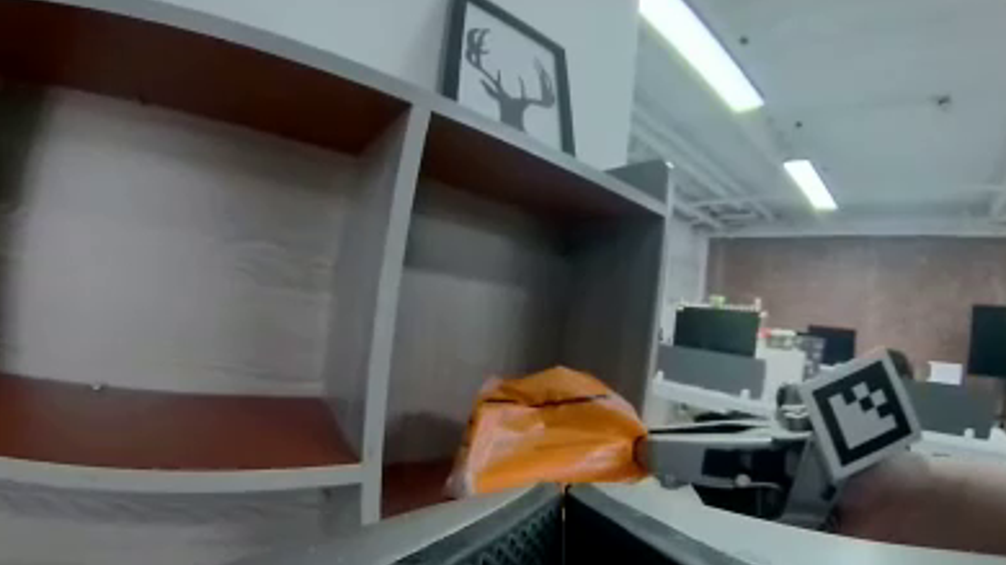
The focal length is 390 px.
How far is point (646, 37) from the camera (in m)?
2.066
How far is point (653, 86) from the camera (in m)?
2.574
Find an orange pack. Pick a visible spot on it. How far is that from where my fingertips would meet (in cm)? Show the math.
Where the fingertips would meet: pixel (581, 475), depth ≈ 11.0 cm
Orange pack: pixel (563, 426), depth ≈ 29.5 cm
Forward = object depth - fingertip depth = 29.5 - 11.0 = 18.5 cm
Right of the fingertips ≈ -0.1 cm
Down from the fingertips ≈ 4.9 cm
Total distance = √(forward² + right² + down²) = √(18.5² + (-0.1)² + 4.9²) = 19.1 cm
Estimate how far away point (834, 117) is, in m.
2.445
